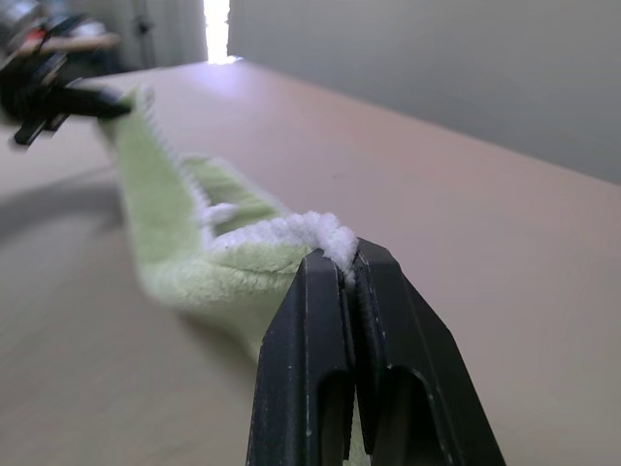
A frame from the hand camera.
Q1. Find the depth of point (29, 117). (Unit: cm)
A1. 33.6 cm

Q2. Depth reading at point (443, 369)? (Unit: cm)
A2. 6.0 cm

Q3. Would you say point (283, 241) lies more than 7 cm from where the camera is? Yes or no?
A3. Yes

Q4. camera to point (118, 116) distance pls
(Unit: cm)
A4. 36.3 cm

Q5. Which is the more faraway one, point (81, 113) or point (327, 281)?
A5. Point (81, 113)

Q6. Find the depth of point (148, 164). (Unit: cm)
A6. 33.2 cm

